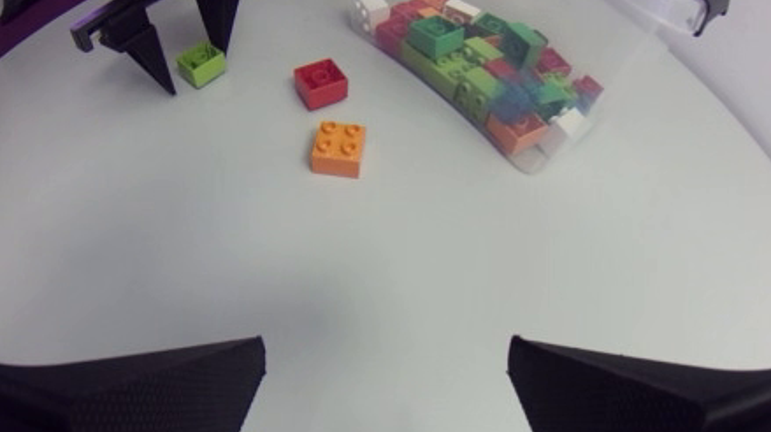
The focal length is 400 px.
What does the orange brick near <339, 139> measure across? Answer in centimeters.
3.1 cm
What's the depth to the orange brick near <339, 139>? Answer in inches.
10.1 in
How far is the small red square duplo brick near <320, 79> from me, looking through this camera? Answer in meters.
0.289 m
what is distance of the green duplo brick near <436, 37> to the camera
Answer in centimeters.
26.5 cm
